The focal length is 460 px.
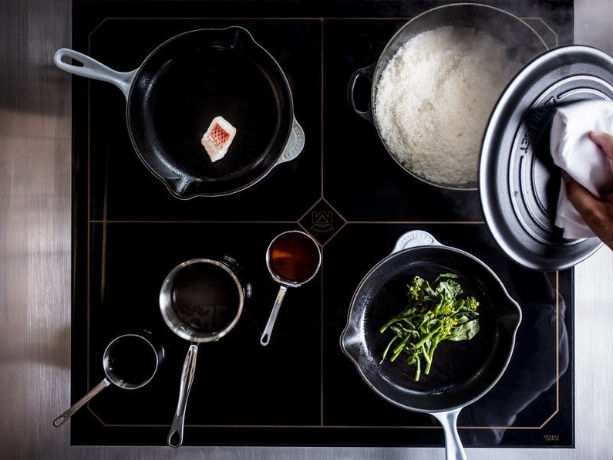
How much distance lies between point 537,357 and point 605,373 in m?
0.15

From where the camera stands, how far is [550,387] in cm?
98

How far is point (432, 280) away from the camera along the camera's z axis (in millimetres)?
959

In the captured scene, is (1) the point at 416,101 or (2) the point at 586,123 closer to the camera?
(2) the point at 586,123

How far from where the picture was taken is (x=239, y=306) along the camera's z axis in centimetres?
94

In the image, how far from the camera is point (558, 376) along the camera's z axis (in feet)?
3.21

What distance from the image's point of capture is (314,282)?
100cm

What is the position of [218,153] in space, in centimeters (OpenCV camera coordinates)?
(-18, -16, 98)

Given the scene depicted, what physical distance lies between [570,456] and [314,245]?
73 cm

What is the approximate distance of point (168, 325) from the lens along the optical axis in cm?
96

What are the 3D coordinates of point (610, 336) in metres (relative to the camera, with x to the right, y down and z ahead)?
(0.66, 0.23, 0.98)

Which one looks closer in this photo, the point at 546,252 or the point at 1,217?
the point at 546,252

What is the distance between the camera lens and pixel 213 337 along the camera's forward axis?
936mm

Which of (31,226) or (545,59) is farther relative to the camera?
(31,226)

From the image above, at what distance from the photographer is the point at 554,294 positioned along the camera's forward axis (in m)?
0.97

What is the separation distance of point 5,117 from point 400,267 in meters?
0.92

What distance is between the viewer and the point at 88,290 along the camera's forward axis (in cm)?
103

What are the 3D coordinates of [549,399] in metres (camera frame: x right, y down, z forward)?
(0.53, 0.37, 0.98)

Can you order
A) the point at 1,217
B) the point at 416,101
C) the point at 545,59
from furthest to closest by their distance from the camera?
the point at 1,217 → the point at 416,101 → the point at 545,59

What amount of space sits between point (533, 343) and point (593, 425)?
0.74 feet

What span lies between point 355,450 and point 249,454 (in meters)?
0.23

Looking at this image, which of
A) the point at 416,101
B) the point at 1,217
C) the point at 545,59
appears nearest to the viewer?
the point at 545,59

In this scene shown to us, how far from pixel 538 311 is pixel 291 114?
67cm
